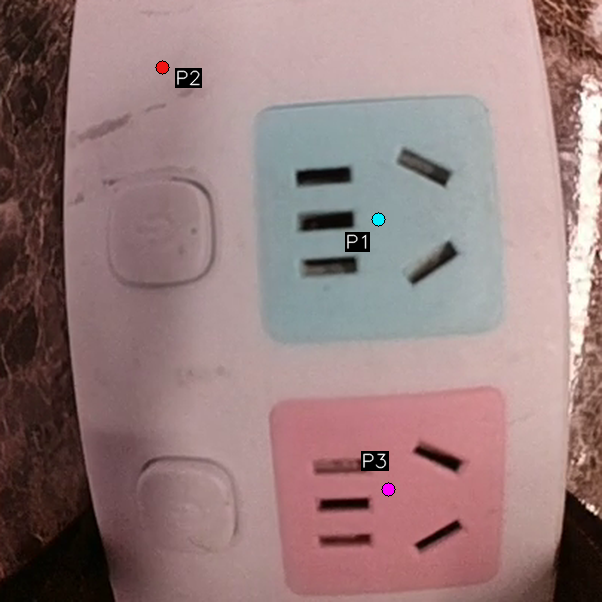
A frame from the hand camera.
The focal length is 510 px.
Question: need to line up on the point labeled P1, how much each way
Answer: 0 centimeters to the right, then 6 centimeters up

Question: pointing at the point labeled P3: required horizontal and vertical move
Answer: 1 centimeter to the right, then 3 centimeters up

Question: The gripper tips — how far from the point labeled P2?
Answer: About 9 centimeters

